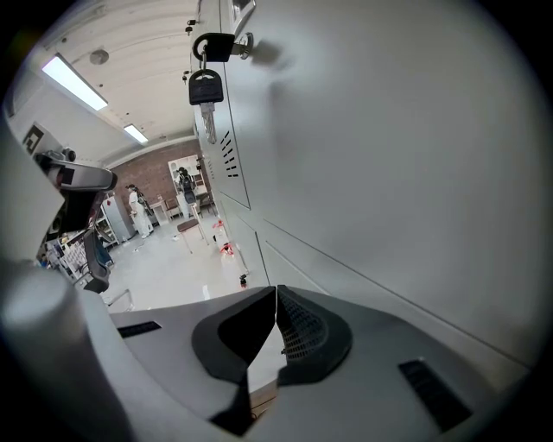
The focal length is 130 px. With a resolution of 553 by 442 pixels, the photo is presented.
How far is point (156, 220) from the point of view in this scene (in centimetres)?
323.8

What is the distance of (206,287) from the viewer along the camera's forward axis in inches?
47.26

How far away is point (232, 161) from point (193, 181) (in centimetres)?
429.4

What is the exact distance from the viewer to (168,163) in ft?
9.917

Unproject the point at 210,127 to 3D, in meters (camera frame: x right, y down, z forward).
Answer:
(-0.146, -0.203, 0.226)

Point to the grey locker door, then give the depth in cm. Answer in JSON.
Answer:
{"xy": [389, 156], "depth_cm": 3.1}

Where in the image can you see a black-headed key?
(206, 96)

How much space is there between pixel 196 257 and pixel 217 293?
2.709 feet

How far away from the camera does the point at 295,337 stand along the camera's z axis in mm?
75

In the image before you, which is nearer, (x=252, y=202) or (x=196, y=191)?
(x=252, y=202)

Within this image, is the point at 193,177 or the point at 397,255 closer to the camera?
the point at 397,255

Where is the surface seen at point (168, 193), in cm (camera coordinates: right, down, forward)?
(-339.8, -86.2, 332.0)

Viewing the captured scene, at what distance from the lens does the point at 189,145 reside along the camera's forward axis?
311.6 centimetres

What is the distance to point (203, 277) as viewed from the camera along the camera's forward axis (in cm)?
132.2

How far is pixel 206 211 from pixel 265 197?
12.958ft

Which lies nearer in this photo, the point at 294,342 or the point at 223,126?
the point at 294,342

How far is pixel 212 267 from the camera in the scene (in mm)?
1470

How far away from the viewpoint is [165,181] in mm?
3159

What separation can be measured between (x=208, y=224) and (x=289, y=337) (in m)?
3.023
